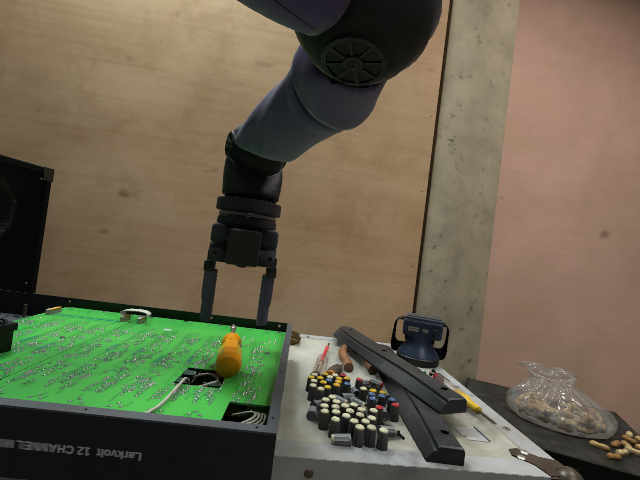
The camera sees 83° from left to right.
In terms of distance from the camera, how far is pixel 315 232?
4.514 ft

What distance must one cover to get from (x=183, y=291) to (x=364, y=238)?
2.309ft

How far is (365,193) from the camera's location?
1399 mm

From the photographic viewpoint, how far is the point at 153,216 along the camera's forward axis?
1.31 m

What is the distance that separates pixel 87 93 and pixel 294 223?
0.87m

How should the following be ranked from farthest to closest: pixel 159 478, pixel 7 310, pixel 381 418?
1. pixel 7 310
2. pixel 381 418
3. pixel 159 478

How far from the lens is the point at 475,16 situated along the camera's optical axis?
4.761ft

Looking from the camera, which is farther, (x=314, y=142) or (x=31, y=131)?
(x=31, y=131)

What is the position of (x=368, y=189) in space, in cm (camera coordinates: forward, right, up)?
(140.1, 18.8, 19.6)

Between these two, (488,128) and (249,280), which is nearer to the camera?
(249,280)

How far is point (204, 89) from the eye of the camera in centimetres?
133.4

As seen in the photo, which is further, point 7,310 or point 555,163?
point 555,163

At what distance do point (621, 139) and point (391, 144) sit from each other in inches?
49.45

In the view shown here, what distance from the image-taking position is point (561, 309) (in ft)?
5.68

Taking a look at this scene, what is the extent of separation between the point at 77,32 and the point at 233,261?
1.43m

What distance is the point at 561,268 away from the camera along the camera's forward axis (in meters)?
1.73

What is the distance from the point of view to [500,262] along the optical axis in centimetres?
170.8

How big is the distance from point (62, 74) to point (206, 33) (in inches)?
20.76

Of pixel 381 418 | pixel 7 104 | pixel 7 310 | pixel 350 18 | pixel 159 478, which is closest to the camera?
pixel 350 18

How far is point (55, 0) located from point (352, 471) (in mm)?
1725

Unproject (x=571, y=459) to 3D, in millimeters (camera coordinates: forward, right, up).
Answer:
(917, 640, -558)

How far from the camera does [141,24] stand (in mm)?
1311

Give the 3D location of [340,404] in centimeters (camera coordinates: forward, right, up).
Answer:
(38.0, 2.2, -17.3)
